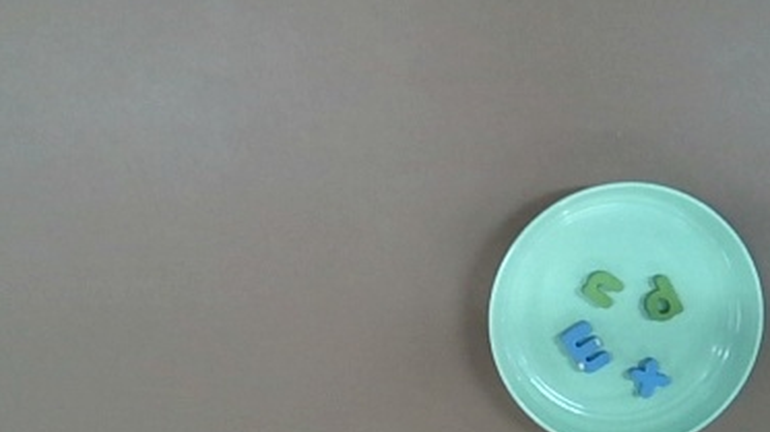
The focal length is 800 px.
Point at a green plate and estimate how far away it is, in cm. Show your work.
Pixel: (643, 232)
Endpoints: (490, 317), (762, 317)
Size in pixels = 762 − 490 = 272 px
Actual size ≈ 19.8 cm
Distance = focal length × actual size / size in pixels = 800 × 19.8 / 272 = 58.2 cm
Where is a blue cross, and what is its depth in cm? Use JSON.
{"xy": [647, 375], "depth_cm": 59.8}
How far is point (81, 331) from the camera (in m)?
0.61
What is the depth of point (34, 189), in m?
0.60
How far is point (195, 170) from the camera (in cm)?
60.0
